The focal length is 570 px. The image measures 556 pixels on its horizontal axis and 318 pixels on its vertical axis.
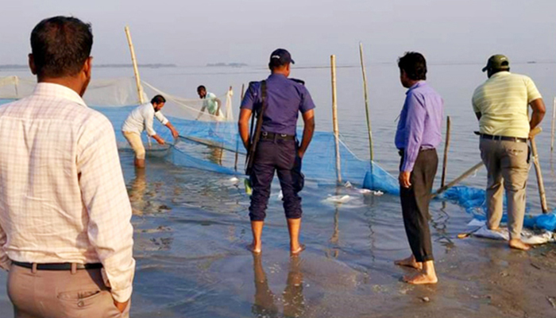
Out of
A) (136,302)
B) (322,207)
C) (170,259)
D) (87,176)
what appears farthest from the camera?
(322,207)

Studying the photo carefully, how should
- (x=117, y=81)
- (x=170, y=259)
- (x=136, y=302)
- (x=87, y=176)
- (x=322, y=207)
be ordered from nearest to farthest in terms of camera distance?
(x=87, y=176) < (x=136, y=302) < (x=170, y=259) < (x=322, y=207) < (x=117, y=81)

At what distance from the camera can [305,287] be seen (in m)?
4.45

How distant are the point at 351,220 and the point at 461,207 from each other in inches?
66.1

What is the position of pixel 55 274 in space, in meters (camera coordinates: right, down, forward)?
(-0.76, 0.39, 1.93)

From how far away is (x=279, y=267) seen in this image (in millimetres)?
4910

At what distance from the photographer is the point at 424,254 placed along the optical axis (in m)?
4.47

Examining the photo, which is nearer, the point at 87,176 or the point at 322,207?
the point at 87,176

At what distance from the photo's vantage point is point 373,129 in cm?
1912

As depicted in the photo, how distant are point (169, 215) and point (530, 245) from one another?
4.03m

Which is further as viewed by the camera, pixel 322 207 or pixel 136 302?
pixel 322 207

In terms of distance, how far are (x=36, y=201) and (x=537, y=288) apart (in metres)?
3.93

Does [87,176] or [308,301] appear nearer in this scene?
[87,176]

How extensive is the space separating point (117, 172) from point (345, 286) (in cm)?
294

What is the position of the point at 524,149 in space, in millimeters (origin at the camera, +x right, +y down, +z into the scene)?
(2300, -85, 5285)

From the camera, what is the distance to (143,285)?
4.47m

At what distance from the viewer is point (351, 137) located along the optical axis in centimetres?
1745

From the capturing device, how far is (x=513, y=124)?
5.28 metres

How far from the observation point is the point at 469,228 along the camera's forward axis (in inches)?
248

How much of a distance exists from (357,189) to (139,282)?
14.6ft

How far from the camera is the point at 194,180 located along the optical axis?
9.38 meters

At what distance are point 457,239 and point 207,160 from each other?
23.5 ft

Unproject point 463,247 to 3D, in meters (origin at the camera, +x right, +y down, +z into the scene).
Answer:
(1.83, 0.87, 5.59)
